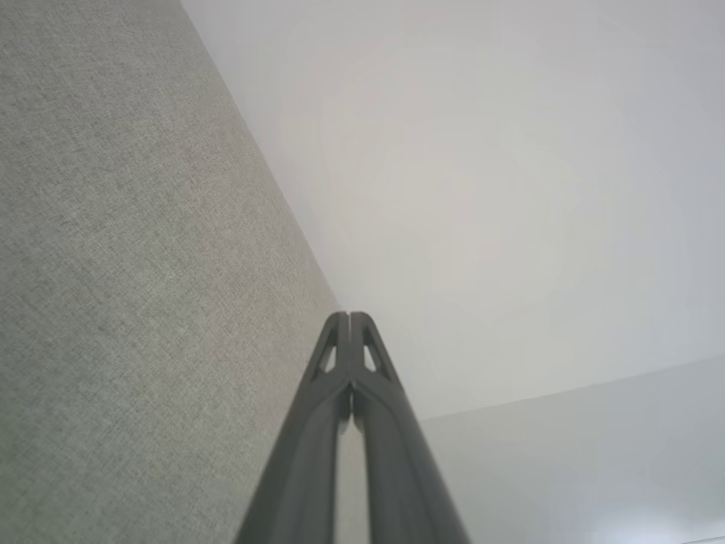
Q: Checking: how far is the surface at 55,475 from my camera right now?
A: 130 millimeters
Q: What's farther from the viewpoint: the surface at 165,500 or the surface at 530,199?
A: the surface at 530,199
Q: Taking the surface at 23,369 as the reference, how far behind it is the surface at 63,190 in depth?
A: 38 millimeters
